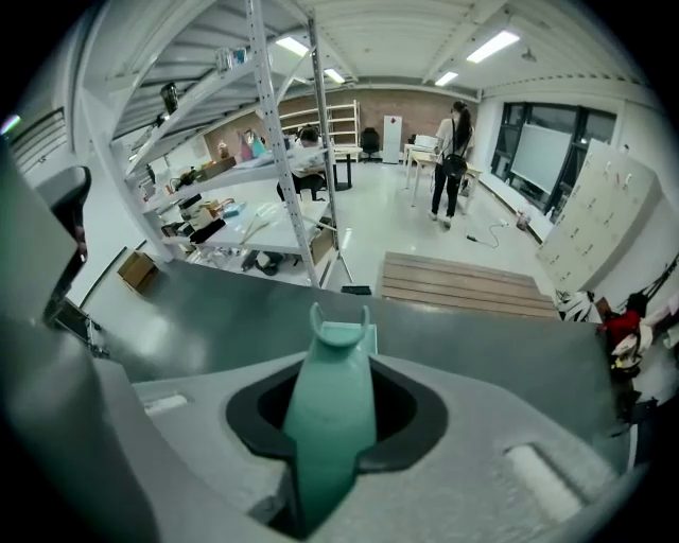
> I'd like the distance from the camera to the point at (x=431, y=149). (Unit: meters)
2.950 m
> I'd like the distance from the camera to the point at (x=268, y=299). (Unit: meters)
1.039 m
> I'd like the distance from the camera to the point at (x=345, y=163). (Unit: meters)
4.570 m
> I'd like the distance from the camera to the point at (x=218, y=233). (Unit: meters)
1.090 m
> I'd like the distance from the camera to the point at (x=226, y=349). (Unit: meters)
0.804 m
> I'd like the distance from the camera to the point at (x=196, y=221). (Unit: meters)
1.079 m
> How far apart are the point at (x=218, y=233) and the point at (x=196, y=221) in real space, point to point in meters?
0.291 m
